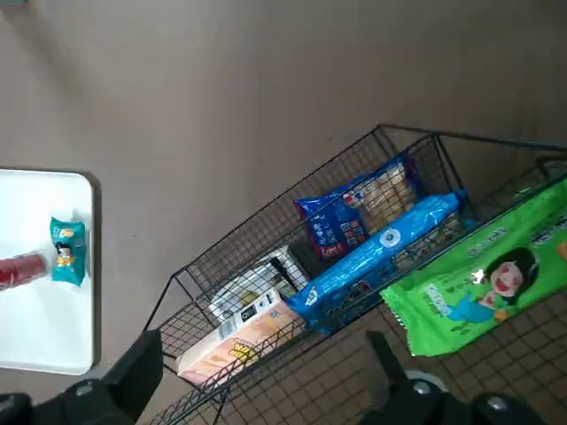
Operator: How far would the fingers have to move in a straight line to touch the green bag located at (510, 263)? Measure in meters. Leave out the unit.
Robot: 0.14
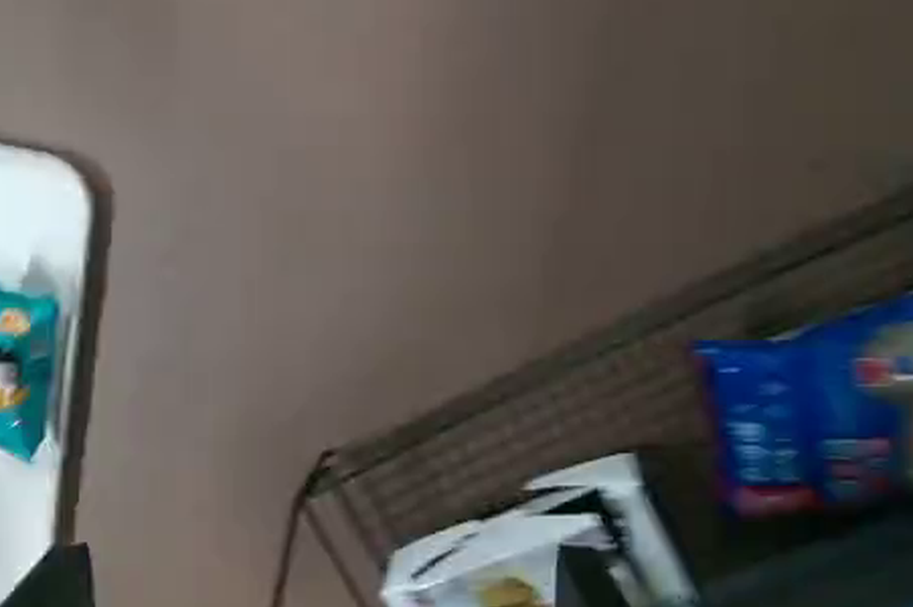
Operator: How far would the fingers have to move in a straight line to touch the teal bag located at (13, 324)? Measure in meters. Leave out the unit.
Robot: 0.39
